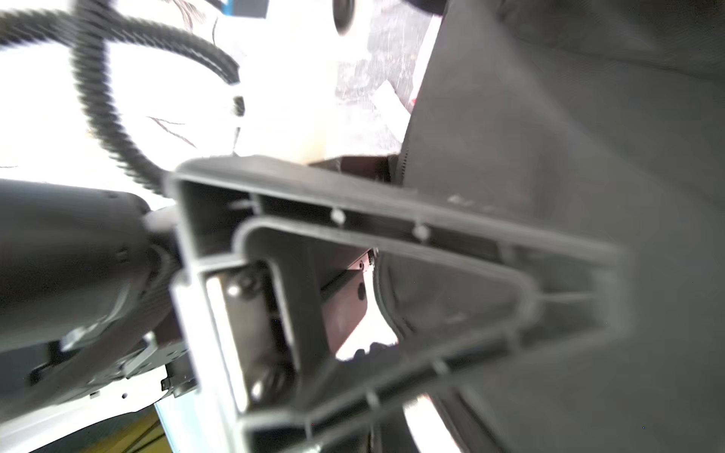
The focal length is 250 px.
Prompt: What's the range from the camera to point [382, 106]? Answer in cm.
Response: About 29.8 cm from the camera.

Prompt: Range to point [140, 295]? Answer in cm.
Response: It's 10.7 cm away.

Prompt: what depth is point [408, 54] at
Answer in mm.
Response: 278 mm, roughly.

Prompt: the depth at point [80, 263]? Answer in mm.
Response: Close to 91 mm.

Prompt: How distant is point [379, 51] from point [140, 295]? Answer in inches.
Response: It comes to 12.1 in.

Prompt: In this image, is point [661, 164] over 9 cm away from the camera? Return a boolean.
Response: True

